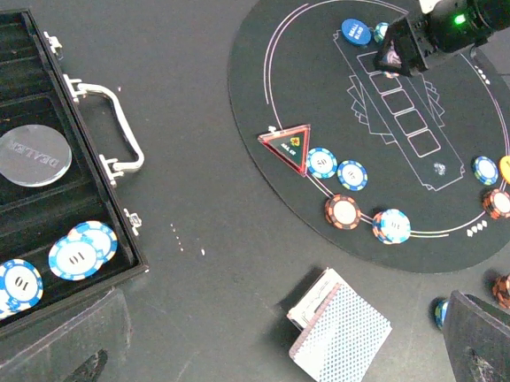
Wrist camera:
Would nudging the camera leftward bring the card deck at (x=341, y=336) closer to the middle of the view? no
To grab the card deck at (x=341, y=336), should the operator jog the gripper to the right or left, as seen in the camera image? right
